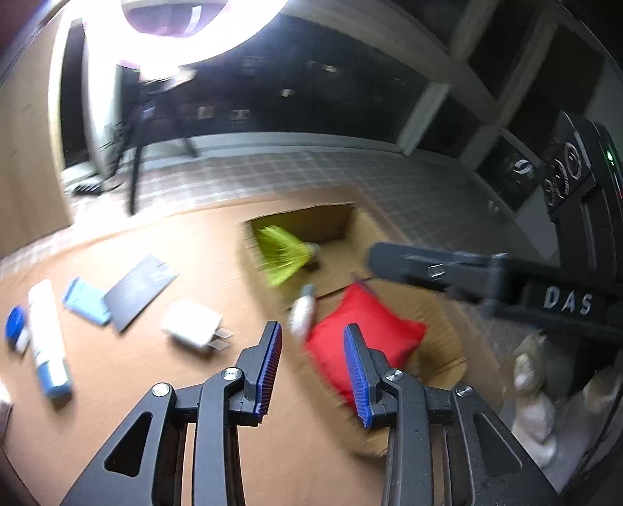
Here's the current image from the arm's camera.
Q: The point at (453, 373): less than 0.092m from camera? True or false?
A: False
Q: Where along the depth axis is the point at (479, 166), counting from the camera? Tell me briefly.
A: 0.961m or so.
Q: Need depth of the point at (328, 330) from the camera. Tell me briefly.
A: Maybe 0.221m.
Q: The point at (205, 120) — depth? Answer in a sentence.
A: Its depth is about 0.373m.
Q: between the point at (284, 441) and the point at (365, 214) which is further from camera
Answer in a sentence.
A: I'd go with the point at (365, 214).
